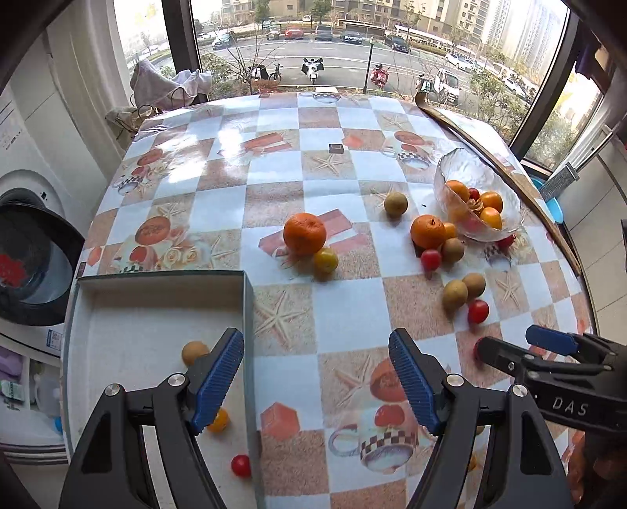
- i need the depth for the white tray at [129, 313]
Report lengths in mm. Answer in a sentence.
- The white tray at [129, 313] is at a depth of 187 millimetres.
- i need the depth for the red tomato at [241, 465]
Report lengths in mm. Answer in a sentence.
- The red tomato at [241, 465] is at a depth of 127 millimetres.
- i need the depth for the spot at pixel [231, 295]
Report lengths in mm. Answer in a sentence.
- The spot at pixel [231, 295] is at a depth of 204 millimetres.
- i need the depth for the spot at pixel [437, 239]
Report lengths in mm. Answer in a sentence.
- The spot at pixel [437, 239] is at a depth of 215 millimetres.
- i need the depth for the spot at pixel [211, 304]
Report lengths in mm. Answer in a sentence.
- The spot at pixel [211, 304] is at a depth of 199 millimetres.
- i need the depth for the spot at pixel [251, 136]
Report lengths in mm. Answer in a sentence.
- The spot at pixel [251, 136] is at a depth of 313 millimetres.
